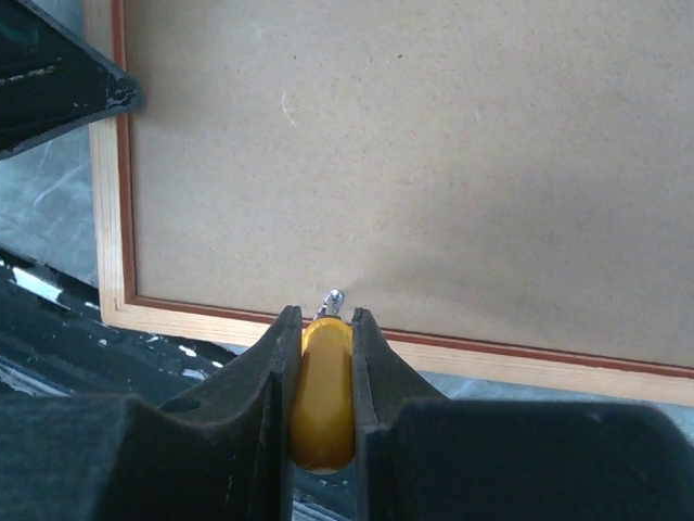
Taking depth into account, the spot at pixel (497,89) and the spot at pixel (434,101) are 0.03 metres apart.
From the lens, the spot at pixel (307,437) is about 0.09 metres away.
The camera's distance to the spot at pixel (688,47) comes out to 0.19 metres.
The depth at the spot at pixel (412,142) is 0.21 metres.
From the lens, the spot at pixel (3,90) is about 0.16 metres away.
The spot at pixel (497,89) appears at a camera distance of 0.20 metres.
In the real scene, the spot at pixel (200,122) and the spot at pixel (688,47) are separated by 0.21 metres, point to point.
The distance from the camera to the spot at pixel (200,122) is 0.22 metres.
